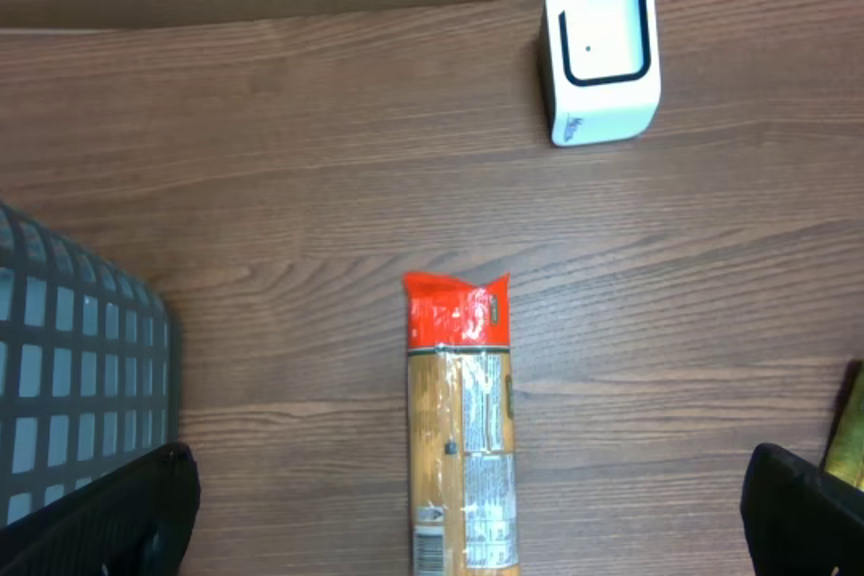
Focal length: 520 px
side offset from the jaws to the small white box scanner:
111 mm right
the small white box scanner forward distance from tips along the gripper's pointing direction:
405 mm
